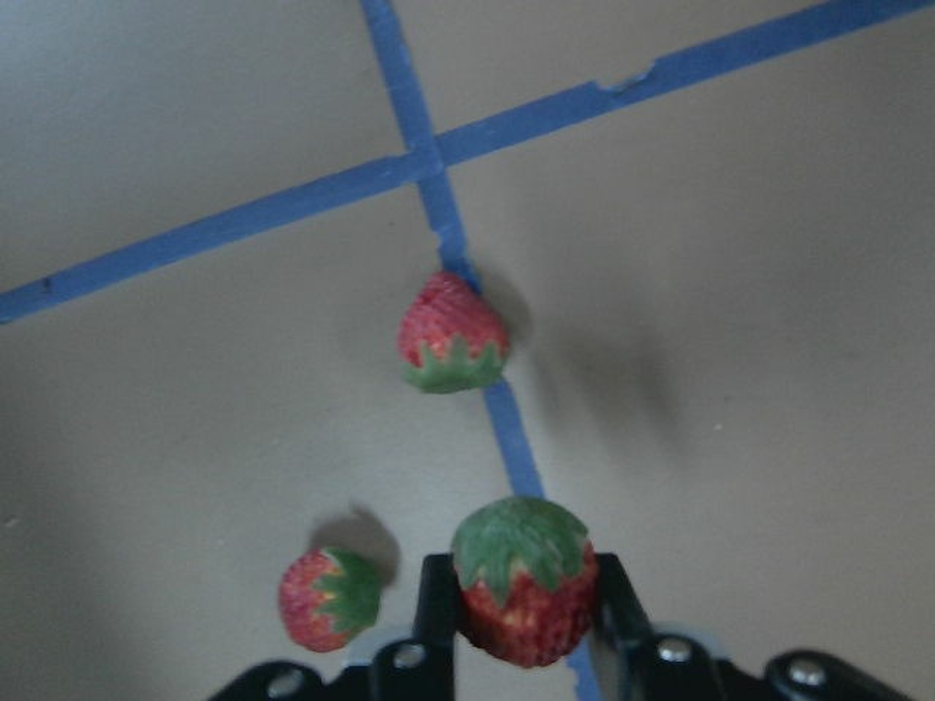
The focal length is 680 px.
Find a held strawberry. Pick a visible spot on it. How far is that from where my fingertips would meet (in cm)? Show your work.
Where the fingertips would meet: at (521, 597), depth ≈ 16.0 cm
Held strawberry: at (523, 581), depth ≈ 13.5 cm
Ahead = object depth - fingertip depth = 13.5 - 16.0 = -2.5 cm
Right of the fingertips ≈ -0.1 cm
Down from the fingertips ≈ -1.2 cm
Straight-line distance = √(ahead² + right² + down²) = √((-2.5)² + (-0.1)² + (-1.2)²) = 2.8 cm
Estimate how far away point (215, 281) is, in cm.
21.9
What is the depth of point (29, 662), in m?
0.255
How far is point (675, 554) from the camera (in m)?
0.212
